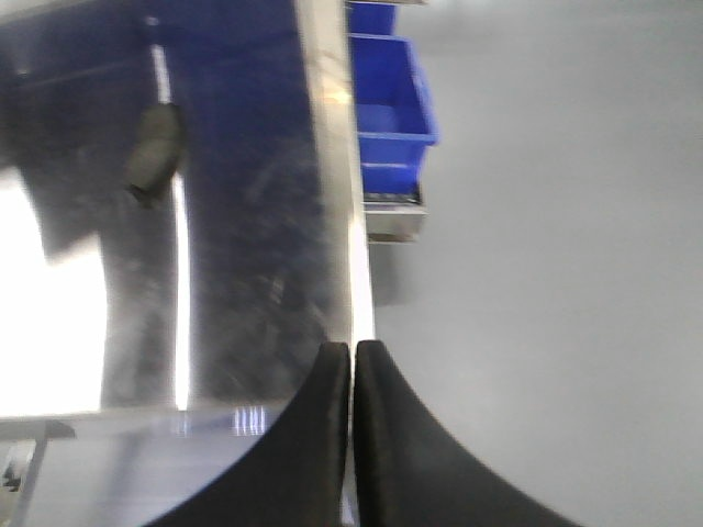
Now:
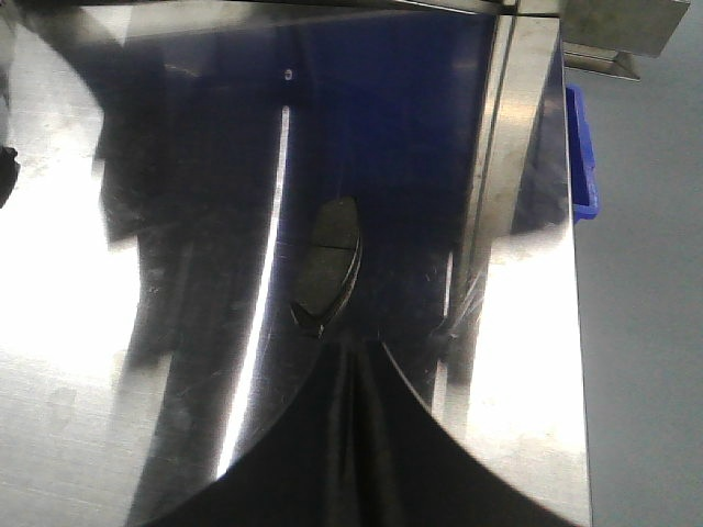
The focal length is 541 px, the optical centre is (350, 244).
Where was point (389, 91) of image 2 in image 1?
[199, 27]
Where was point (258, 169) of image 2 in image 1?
[88, 100]
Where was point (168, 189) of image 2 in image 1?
[8, 127]
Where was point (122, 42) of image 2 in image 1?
out of view
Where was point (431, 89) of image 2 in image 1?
[235, 21]
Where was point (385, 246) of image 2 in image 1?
[202, 136]
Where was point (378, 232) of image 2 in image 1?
[196, 127]
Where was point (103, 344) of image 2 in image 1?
out of view
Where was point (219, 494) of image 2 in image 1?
on the gripper
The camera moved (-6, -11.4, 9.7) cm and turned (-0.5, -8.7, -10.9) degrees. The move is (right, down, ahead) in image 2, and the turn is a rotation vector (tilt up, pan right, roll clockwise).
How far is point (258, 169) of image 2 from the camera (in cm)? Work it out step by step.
Match in image 1: (88, 100)
Lens distortion: small
With the camera's turn undone = (88, 100) rotated by (0.5, 8.7, 10.9) degrees = (212, 66)
Parallax in y = 66 - 169 = -103 px
Pixels from centre = 66 - 244 = -178 px
Depth = (focal length * move down - pixels from centre * move ahead) / parallax = (541 * (-11.4) - (-178) * 9.7) / (-103) = (-6167.4 - (-1726.6)) / (-103) = -4440.8 / (-103) = 43.1 cm
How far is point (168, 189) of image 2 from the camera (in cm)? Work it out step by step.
Match in image 1: (8, 127)
Lens distortion: small
With the camera's turn undone = (8, 127) rotated by (0.5, 8.7, 10.9) degrees = (138, 80)
Parallax in y = 80 - 189 = -109 px
Pixels from centre = 80 - 244 = -164 px
Depth = (focal length * move down - pixels from centre * move ahead) / parallax = (541 * (-11.4) - (-164) * 9.7) / (-109) = (-6167.4 - (-1590.8)) / (-109) = -4576.6 / (-109) = 42.0 cm
